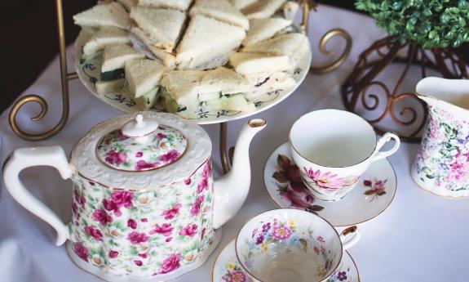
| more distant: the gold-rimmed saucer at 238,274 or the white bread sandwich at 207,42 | The white bread sandwich |
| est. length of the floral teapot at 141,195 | 213 mm |
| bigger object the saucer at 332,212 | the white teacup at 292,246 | The saucer |
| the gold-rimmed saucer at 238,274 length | 136 mm |
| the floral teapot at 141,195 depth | 717 mm |
